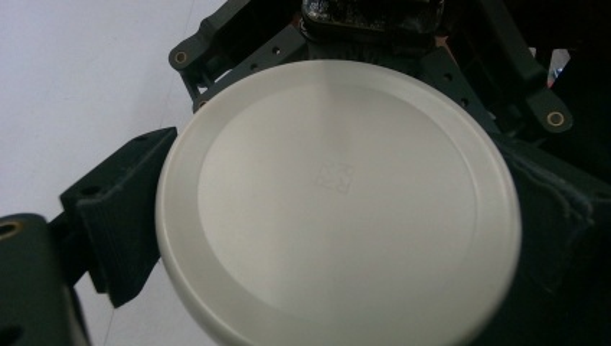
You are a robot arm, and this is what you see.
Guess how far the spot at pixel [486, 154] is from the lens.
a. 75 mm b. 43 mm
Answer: a
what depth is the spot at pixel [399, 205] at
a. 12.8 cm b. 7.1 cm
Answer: b
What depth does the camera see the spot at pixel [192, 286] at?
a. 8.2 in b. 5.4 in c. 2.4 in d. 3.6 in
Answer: c
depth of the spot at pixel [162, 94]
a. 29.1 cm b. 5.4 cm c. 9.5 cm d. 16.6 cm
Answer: a
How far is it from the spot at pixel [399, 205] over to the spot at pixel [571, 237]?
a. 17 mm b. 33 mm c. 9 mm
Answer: b
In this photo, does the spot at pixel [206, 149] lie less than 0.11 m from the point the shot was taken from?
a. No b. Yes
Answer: b
